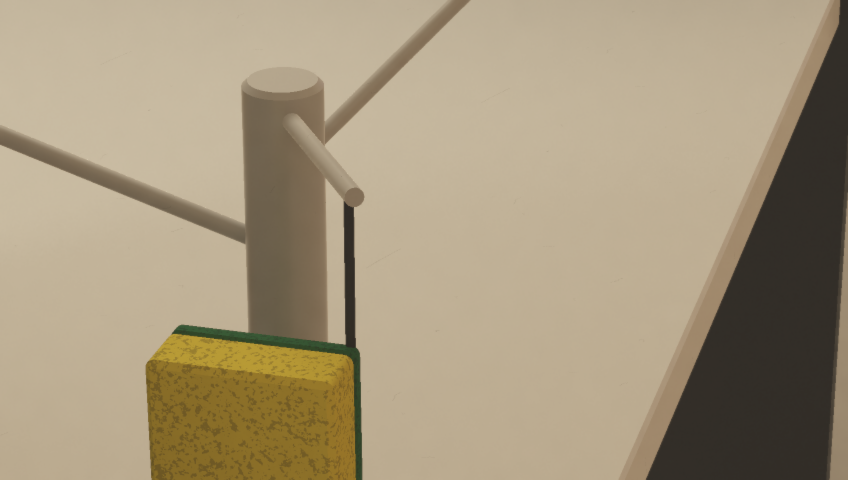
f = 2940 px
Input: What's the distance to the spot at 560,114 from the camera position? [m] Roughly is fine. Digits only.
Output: 1.6
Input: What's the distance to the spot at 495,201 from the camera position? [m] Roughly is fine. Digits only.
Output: 1.5
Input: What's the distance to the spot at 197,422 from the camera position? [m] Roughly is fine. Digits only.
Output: 0.9
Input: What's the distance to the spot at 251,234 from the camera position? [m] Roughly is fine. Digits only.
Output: 1.0
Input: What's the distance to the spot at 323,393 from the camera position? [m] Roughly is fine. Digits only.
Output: 0.9
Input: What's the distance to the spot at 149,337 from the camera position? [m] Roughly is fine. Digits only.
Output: 1.4
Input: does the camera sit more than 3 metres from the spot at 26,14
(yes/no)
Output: No.
